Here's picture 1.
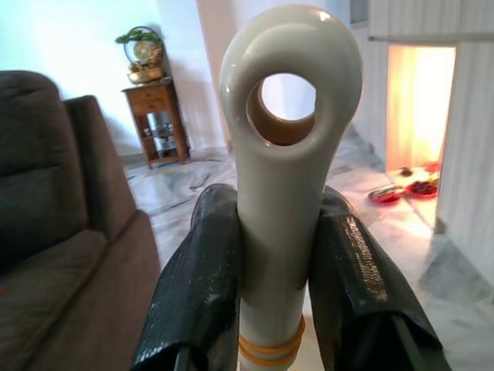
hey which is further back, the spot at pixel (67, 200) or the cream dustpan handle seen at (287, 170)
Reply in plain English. For the spot at pixel (67, 200) versus the cream dustpan handle seen at (287, 170), the deeper object is the spot at pixel (67, 200).
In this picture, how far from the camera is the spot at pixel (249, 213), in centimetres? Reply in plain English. The spot at pixel (249, 213) sits 7.4 centimetres from the camera.
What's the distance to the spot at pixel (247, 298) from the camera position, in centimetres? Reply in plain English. The depth of the spot at pixel (247, 298) is 8.4 centimetres.
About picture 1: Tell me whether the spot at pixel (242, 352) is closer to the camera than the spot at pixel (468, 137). Yes.
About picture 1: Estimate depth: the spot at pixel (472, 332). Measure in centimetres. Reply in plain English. The spot at pixel (472, 332) appears at a camera distance of 100.4 centimetres.
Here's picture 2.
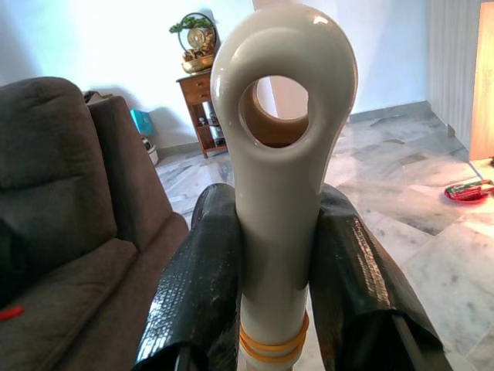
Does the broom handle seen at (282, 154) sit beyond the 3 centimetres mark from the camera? Yes.
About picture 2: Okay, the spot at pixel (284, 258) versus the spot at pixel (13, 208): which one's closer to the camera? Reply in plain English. Looking at the spot at pixel (284, 258) and the spot at pixel (13, 208), what sits nearer the lens is the spot at pixel (284, 258).
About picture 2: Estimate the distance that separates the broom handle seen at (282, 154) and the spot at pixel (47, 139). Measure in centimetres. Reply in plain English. The broom handle seen at (282, 154) and the spot at pixel (47, 139) sit about 85.7 centimetres from each other.
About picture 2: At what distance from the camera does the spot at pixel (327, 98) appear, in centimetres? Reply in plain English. The distance from the camera to the spot at pixel (327, 98) is 6.2 centimetres.
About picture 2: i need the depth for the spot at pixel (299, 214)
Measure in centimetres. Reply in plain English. From the lens, the spot at pixel (299, 214) is about 7.1 centimetres away.
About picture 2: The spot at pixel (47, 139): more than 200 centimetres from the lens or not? No.
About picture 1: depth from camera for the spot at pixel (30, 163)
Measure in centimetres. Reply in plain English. The spot at pixel (30, 163) lies at roughly 79.0 centimetres from the camera.
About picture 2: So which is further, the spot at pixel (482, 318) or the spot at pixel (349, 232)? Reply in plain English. Looking at the spot at pixel (482, 318) and the spot at pixel (349, 232), the one further back is the spot at pixel (482, 318).
